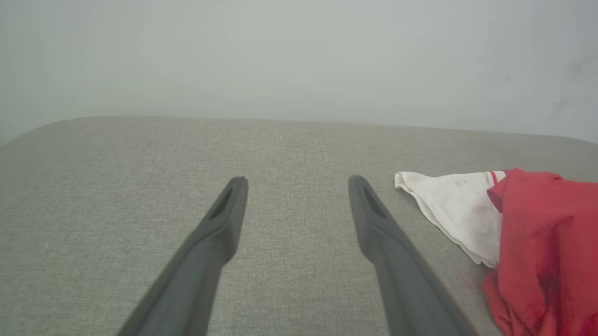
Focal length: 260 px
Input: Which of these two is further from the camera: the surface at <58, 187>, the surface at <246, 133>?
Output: the surface at <246, 133>
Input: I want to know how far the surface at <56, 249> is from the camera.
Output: 21.1cm
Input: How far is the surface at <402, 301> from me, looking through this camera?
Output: 6.1cm
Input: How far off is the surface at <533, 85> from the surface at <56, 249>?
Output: 90.0cm
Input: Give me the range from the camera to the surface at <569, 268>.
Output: 14.5cm
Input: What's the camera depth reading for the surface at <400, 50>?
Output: 52.6cm
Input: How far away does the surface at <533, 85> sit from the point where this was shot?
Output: 58.3cm
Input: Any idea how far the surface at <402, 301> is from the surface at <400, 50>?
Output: 57.4cm
